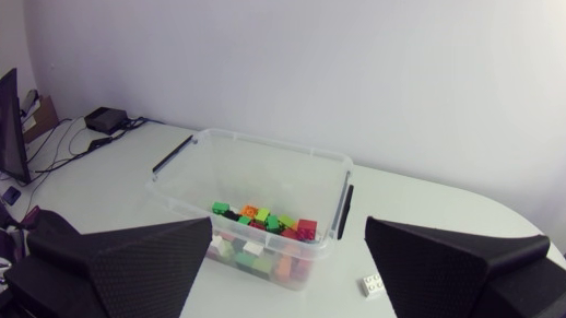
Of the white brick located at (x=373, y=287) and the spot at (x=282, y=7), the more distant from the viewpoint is the spot at (x=282, y=7).
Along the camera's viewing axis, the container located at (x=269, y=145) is 425 millimeters out.
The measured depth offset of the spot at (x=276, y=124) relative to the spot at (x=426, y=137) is 151 millimeters.
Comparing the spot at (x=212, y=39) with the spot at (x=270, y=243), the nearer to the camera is the spot at (x=270, y=243).
